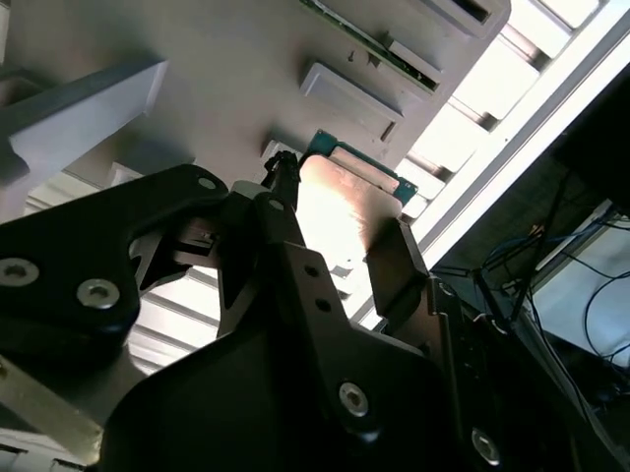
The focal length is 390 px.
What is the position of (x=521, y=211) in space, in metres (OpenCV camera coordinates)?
(0.650, -0.066, 1.215)

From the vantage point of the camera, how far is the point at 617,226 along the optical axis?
0.99m

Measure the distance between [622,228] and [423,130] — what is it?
105.6cm

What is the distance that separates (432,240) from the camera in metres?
0.28

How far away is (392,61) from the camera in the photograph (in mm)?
184

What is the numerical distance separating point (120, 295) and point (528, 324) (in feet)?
3.99

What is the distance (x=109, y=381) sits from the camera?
2.55 inches

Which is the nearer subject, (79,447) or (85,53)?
(79,447)

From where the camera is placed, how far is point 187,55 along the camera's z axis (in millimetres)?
205

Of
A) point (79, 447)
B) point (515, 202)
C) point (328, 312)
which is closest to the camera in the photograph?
point (79, 447)

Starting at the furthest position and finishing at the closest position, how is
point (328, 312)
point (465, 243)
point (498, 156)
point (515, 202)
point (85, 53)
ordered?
point (465, 243) → point (515, 202) → point (498, 156) → point (85, 53) → point (328, 312)

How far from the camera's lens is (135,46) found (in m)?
0.20

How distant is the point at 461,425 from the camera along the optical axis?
0.07 m

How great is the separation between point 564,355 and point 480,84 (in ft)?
5.44

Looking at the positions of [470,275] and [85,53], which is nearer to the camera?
[85,53]

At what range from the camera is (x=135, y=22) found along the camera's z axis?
19.7 centimetres

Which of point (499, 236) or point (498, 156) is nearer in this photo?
point (498, 156)

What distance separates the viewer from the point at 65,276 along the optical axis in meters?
0.07

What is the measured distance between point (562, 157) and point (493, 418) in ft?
4.06

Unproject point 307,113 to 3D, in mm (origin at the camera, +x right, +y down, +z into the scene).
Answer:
(-3, -68, 221)

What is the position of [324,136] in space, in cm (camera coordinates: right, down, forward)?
(0.4, -3.5, 14.0)

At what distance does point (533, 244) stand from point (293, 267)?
49.71 inches

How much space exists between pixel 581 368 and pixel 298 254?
1897 mm
